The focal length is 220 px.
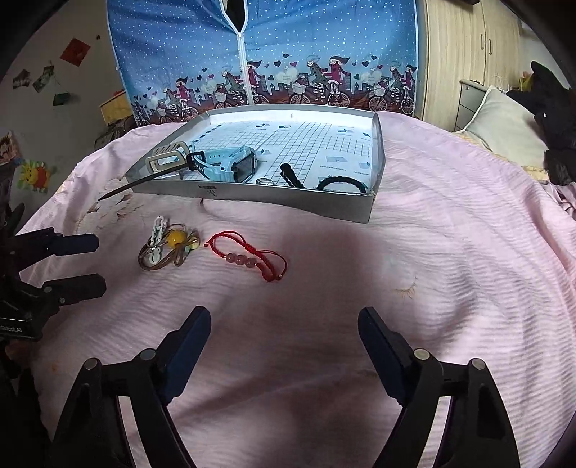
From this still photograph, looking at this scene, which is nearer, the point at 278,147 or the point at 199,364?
the point at 199,364

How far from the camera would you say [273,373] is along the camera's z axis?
112 mm

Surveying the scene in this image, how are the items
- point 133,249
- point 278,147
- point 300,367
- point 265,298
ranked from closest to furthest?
point 300,367
point 265,298
point 133,249
point 278,147

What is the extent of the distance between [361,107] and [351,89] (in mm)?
99

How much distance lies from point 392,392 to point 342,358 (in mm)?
53

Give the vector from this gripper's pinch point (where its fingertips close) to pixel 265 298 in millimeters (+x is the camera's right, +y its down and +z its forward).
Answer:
(-14, -4, 21)

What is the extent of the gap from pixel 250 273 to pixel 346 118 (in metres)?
0.32

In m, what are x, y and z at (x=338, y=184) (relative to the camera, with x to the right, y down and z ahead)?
(0.058, -0.071, 0.225)

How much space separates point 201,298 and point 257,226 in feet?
0.26

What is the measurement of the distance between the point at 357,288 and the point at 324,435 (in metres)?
0.10

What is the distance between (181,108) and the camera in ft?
2.87

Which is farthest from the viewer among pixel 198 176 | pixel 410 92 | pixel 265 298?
pixel 410 92

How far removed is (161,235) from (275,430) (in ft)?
0.67

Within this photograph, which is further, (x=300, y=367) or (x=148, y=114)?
(x=148, y=114)

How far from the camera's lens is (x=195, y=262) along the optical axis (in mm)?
178

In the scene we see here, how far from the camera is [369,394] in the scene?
94mm

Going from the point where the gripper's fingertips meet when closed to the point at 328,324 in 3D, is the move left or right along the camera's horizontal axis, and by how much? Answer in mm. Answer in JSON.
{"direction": "right", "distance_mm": 27}

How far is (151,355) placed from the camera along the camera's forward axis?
0.06 metres

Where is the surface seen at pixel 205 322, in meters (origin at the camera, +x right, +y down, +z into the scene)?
(-0.038, 0.034, 0.098)

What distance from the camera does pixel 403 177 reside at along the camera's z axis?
0.22 metres

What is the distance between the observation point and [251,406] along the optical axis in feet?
0.32

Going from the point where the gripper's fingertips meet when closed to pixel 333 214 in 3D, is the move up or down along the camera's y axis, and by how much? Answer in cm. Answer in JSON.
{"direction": "up", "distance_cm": 6.9}

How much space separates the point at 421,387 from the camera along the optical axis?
5.0 cm

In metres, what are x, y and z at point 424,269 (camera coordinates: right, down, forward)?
(0.108, 0.014, 0.146)

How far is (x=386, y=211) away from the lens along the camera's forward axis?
0.630ft

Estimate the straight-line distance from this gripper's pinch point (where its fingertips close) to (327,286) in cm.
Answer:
3.8

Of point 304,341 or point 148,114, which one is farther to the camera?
point 148,114
